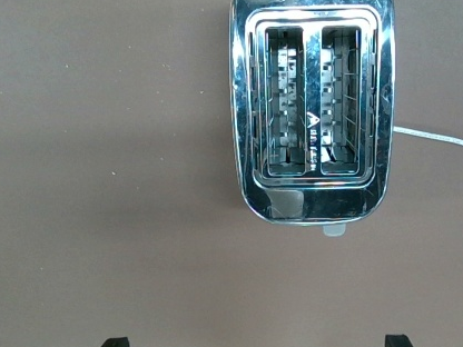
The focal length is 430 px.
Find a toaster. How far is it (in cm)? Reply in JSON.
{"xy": [312, 91], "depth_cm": 40.3}
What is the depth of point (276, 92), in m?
0.50
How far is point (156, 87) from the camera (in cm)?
57.6
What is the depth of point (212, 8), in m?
0.55
